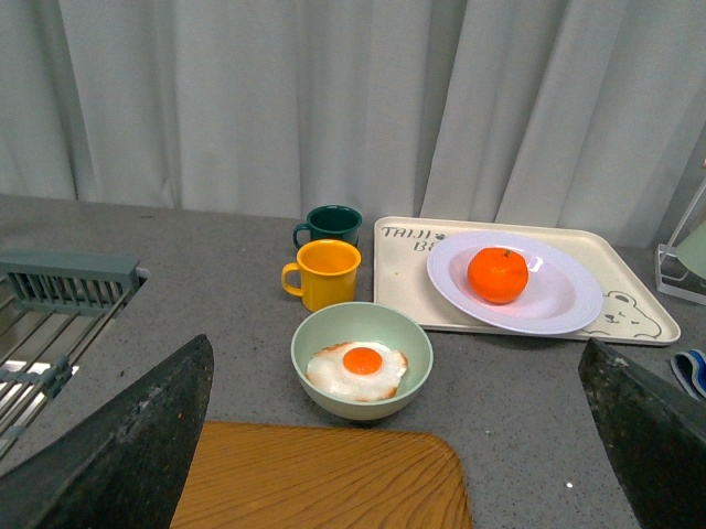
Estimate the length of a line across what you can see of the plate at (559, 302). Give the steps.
Real span ≈ 22.3 cm
Edge pixels: (429, 254), (599, 310)
Span in the image = √((599 - 429)² + (310 - 254)²) = 179 px
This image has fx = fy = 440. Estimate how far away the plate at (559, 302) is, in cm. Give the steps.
Depth = focal length · real span / span in the image = 440 · 22.3 / 179 = 54.8 cm
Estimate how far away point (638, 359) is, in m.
0.506
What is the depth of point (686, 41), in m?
0.558
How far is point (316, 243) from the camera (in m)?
0.543
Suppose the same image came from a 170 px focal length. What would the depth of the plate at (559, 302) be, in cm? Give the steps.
Depth = focal length · real span / span in the image = 170 · 22.3 / 179 = 21.2 cm
